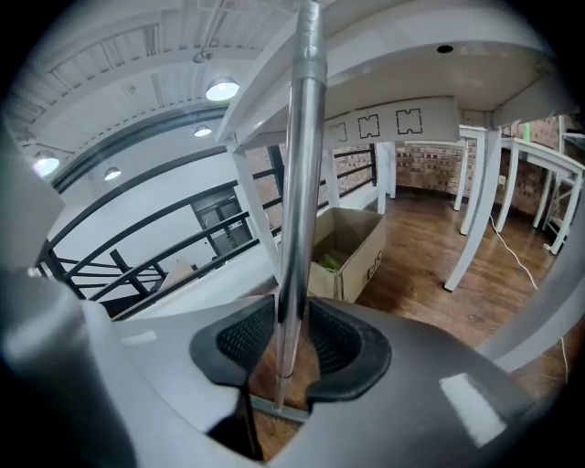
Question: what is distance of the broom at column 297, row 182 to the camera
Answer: 7.5 cm

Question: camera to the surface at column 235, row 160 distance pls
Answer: 43.4 cm

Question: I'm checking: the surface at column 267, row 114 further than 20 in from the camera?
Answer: no

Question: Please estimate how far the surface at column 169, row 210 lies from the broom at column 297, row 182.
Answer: 71.2 cm

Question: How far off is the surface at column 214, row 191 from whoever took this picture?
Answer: 60.7 cm

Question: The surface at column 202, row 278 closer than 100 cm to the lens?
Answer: yes

